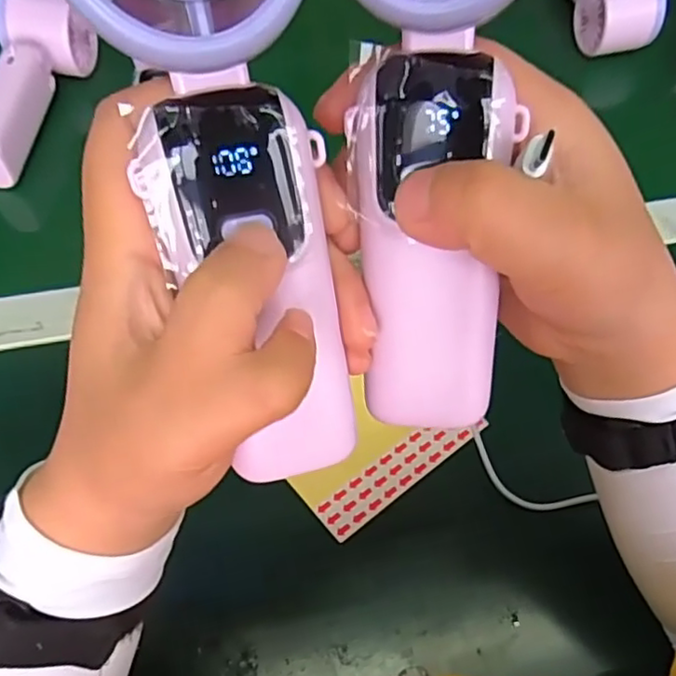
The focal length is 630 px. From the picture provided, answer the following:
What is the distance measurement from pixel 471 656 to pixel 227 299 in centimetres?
26.4

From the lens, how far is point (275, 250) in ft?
0.539

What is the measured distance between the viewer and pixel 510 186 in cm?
16.1

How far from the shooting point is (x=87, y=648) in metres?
0.206

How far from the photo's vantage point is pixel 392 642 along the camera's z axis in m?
0.322

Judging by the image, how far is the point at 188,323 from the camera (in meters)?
0.152

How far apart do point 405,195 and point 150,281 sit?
0.070 meters

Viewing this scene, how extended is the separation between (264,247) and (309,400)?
0.056 m

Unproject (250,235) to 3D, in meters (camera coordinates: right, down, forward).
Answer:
(-0.021, -0.023, 0.165)

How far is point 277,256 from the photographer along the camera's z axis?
164 mm

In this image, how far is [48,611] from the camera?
20.0 cm

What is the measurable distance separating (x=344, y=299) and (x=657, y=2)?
52.3 cm

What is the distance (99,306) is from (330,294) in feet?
0.206

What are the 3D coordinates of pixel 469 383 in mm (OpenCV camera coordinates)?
(44, 16, 209)

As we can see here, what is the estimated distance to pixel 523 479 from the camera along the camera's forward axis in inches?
14.08

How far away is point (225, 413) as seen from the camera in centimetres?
14.9

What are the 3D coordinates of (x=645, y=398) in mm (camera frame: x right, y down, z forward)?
(113, 23, 225)
